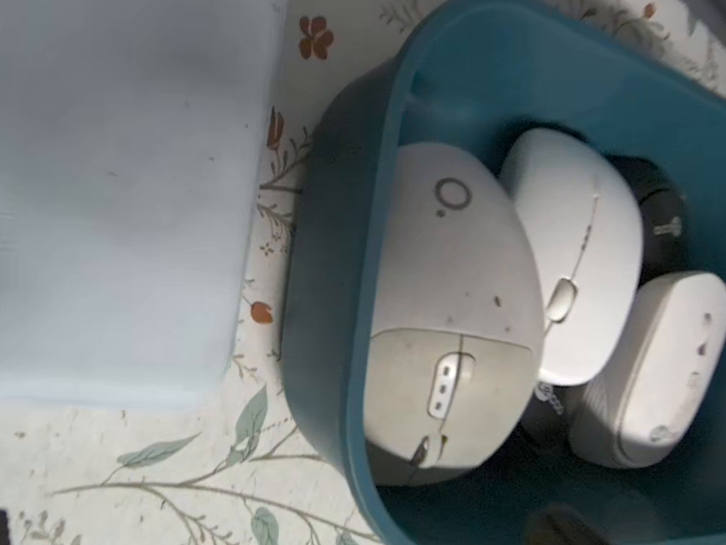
- Tell me the distance between the spot at pixel (393, 429) and the spot at pixel (177, 137). Answer in centimeters. No need to be exact.
- 10 centimeters
- Let me check the distance from the spot at pixel (609, 195) to the spot at pixel (471, 171). Answer in centimeters. No need to be exact.
- 9 centimeters
- Are the camera and the spot at pixel (609, 195) separated by more than 50 centimeters?
- no
- Please report the distance between the lens and the spot at pixel (393, 429). Answer in centimeters. No need to be exact.
- 18 centimeters
- 30 centimeters — is the spot at pixel (177, 137) closer than that to the camera?
- yes
